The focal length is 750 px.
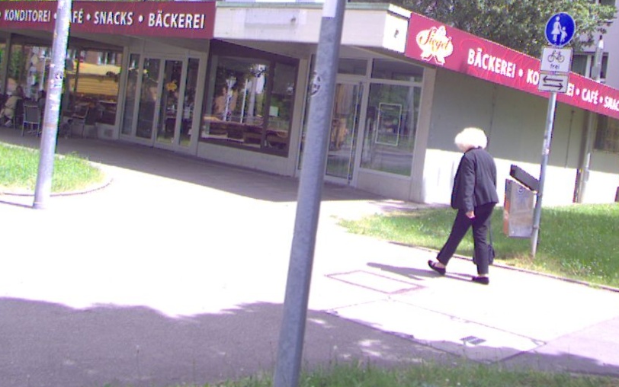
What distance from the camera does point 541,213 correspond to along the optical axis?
48.8 ft

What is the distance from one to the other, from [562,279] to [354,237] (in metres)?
3.06

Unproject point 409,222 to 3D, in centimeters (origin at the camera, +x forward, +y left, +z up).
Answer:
(1170, -158, -42)

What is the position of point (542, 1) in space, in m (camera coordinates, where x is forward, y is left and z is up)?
(26.02, -8.38, 6.64)

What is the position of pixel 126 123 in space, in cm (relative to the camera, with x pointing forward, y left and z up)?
(2269, 530, 200)

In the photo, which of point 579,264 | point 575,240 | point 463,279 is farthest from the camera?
point 575,240

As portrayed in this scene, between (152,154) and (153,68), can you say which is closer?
(152,154)

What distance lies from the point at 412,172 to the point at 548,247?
536cm

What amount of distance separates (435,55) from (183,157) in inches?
339

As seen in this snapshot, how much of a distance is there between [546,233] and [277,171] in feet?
25.7

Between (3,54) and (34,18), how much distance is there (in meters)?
13.3

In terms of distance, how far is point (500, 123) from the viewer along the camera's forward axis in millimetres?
17058

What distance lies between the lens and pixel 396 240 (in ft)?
34.1

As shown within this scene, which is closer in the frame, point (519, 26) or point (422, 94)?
point (422, 94)

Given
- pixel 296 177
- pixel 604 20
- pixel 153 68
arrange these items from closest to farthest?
pixel 296 177 → pixel 153 68 → pixel 604 20

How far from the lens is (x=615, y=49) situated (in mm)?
33321

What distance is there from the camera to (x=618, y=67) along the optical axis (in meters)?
33.2

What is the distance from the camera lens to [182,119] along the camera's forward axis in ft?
67.6

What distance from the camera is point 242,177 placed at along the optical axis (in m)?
16.6

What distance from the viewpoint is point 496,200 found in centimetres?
760

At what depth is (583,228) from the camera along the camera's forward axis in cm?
1314

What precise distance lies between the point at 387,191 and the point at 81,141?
10202 mm

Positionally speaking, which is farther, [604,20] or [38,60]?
[38,60]
